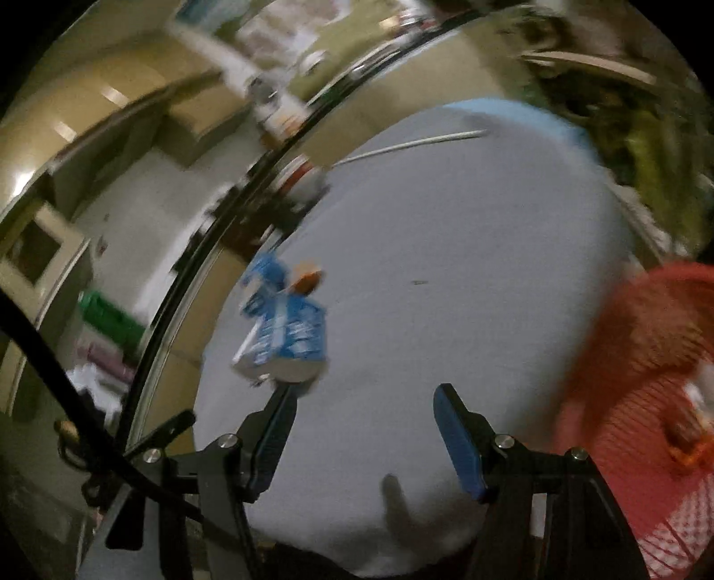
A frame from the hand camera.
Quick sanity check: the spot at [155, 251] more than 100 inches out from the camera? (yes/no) No.
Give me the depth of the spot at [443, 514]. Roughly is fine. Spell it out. Five inches.
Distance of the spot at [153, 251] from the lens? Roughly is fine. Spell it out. Forty-four inches.
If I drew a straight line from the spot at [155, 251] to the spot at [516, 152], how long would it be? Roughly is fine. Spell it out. Sixty-two inches.
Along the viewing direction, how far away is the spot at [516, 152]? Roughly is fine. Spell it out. Eight inches.
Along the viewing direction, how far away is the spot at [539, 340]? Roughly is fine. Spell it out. Five inches.
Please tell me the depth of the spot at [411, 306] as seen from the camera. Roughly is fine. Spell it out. Nine inches.
